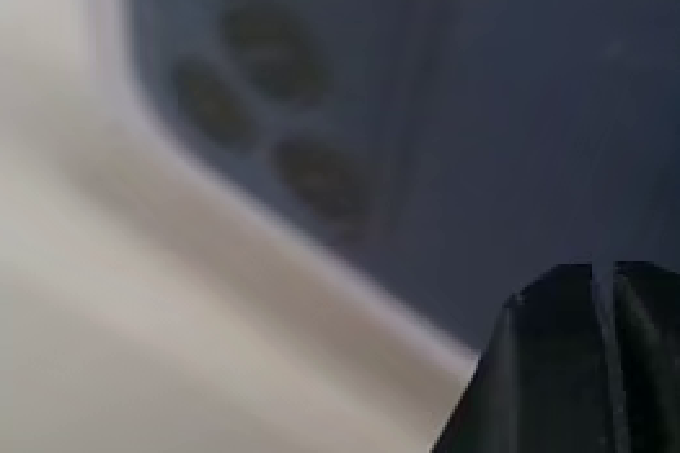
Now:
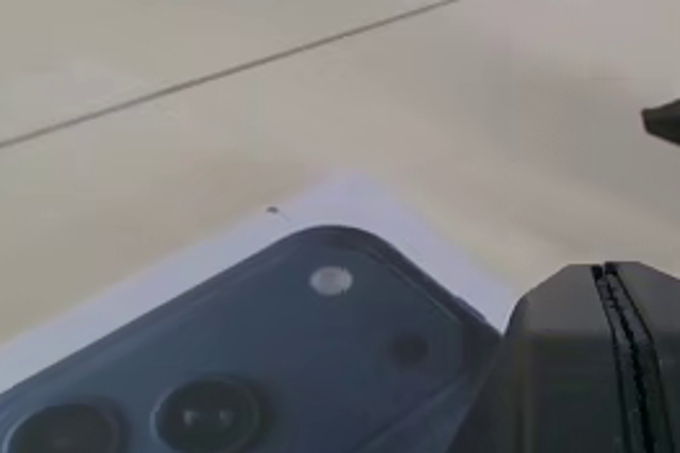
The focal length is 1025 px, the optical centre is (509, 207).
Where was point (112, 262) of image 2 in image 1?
out of view
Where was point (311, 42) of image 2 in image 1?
out of view
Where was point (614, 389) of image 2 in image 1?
on the gripper
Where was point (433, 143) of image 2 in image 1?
out of view
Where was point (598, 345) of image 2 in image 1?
on the gripper
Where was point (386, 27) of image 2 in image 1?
out of view
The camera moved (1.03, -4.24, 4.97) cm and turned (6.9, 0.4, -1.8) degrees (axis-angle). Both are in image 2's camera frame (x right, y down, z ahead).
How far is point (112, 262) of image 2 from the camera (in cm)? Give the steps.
Match in image 1: out of view, so can't triangulate
Depth ≈ 22.9 cm
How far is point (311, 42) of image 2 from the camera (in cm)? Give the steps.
Match in image 1: out of view, so can't triangulate
Depth ≈ 36.0 cm
